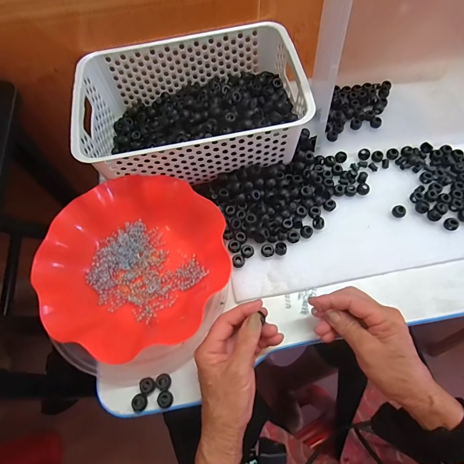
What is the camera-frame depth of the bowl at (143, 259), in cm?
41.3
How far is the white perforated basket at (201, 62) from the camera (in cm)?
48.0
